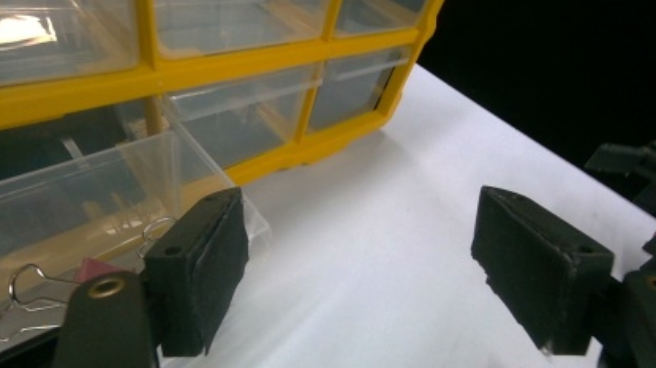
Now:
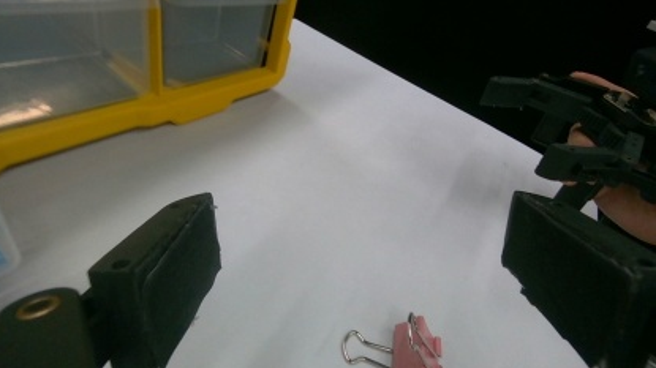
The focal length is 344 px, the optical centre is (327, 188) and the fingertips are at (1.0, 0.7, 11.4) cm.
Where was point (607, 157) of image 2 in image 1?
out of view
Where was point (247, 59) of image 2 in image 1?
[364, 104]
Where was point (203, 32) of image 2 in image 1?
[339, 89]
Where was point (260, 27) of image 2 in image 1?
[378, 76]
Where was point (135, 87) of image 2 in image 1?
[283, 137]
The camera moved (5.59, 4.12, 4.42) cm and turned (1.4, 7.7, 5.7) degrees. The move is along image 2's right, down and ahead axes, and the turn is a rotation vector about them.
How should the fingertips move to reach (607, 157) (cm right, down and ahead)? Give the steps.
Same point in image 1: out of view, so can't triangulate
Depth ≈ 20.8 cm
Right of the camera ≈ 17.1 cm
Down from the camera ≈ -1.9 cm
From the fingertips = (right, down, depth) − fingertips = (17.1, -1.9, 20.8) − (1.0, 0.7, 11.4) = (16.1, -2.6, 9.4) cm
Between the fingers? no
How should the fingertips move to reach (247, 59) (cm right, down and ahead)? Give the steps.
Same point in image 1: (364, 104)
Lens distortion: small
Corrected for the turn = (364, 104) rotated by (-1.4, -7.7, -5.7) degrees = (310, 112)
Disparity in x = 310 − 247 = 63 px
Pixels from centre = 310 − 327 = -17 px
Depth = (focal length × move right − pixels from centre × move ahead) / disparity = (344 × 5.59 − (-17) × 4.42) / 63 = (1922.96 − (-75.14)) / 63 = 1998.1 / 63 = 31.7 cm
Right of the camera = (x − centre x) × depth / focal length = (247 − 327) × 31.7 / 344 = -7.4 cm
Down from the camera = (y − centre y) × depth / focal length = (59 − 188) × 31.7 / 344 = -11.9 cm
From the fingertips = (right, down, depth) − fingertips = (-7.4, -11.9, 31.7) − (1.0, 0.7, 11.4) = (-8.4, -12.6, 20.3) cm
Between the fingers? no
